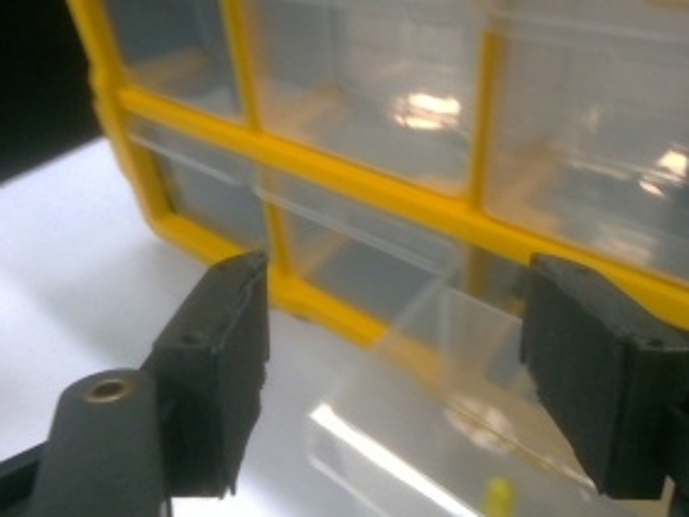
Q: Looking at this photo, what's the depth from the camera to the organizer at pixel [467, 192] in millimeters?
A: 197 mm
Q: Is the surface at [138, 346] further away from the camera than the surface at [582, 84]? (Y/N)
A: Y
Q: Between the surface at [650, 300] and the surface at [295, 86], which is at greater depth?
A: the surface at [295, 86]
